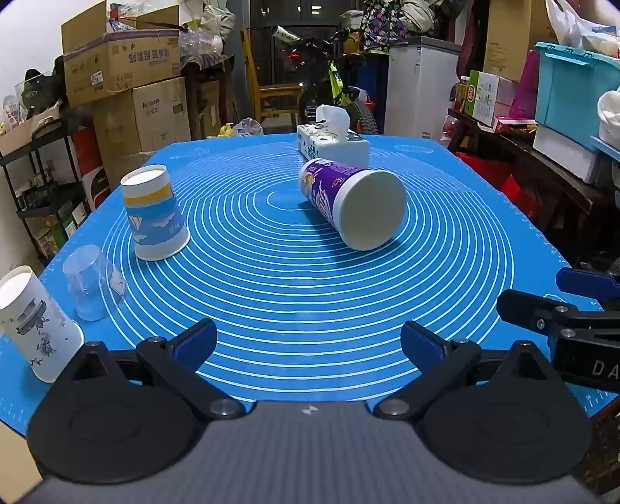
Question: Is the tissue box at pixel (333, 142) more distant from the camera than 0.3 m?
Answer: Yes.

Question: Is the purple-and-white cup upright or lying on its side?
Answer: Lying on its side.

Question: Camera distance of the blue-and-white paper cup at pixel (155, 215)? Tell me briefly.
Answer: 0.253 m or so.

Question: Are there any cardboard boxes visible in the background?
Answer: Yes, there are.

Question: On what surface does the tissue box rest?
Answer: The tissue box rests on the blue mat covering the table.

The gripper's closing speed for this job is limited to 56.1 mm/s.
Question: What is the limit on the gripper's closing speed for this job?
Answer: The gripper's closing speed is limited to 56.1 mm/s.

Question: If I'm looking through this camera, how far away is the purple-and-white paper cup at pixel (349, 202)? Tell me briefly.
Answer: Roughly 0.250 m from the viewpoint.

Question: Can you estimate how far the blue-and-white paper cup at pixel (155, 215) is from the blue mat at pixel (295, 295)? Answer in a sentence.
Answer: They're about 0.157 m apart.

